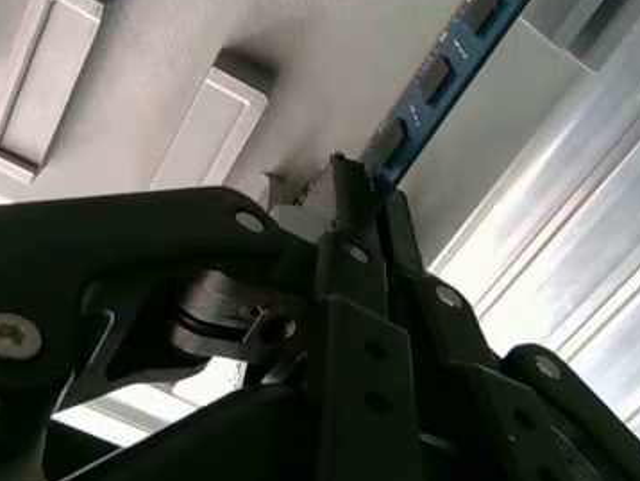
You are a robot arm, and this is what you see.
What's farther from the viewpoint: point 488,2 or point 43,147? Reply in plain English. -> Point 43,147 is the farther one.
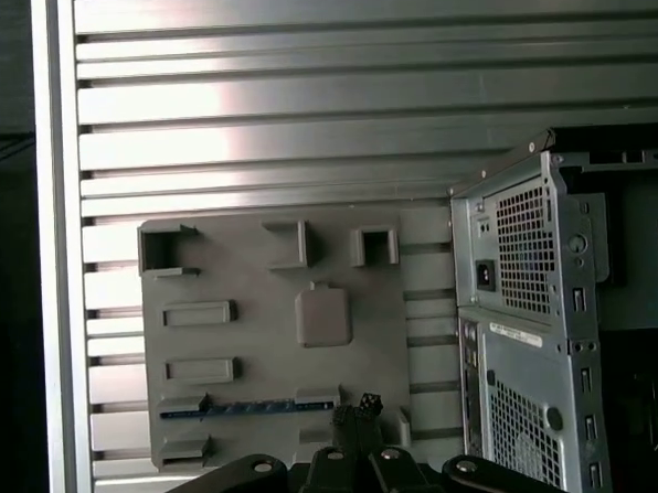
What's farther from the viewpoint: point 443,265 or point 33,282? Reply in plain English. -> Point 33,282 is the farther one.
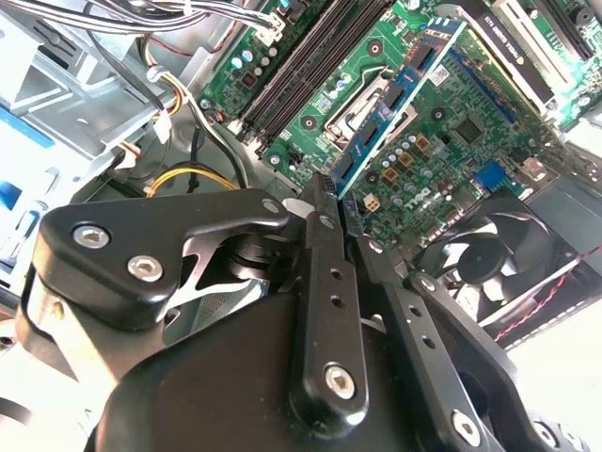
What's farther from the viewpoint: point 115,190 or point 551,281? Reply in plain English. -> Point 115,190 is the farther one.
